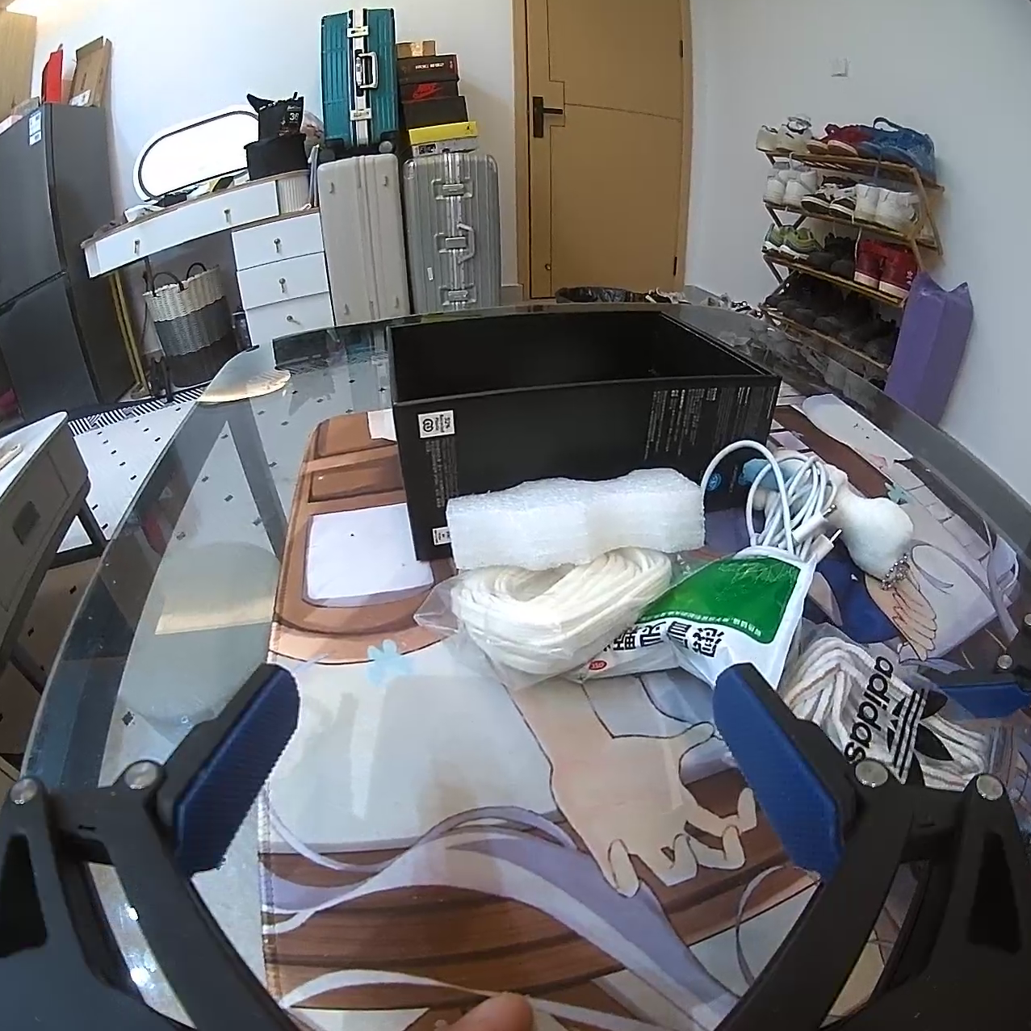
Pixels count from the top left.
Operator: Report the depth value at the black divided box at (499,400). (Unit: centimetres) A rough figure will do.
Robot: 18 centimeters
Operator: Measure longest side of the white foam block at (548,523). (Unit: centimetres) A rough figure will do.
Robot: 9 centimeters
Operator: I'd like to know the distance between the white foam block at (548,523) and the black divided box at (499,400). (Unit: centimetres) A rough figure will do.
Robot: 5 centimeters
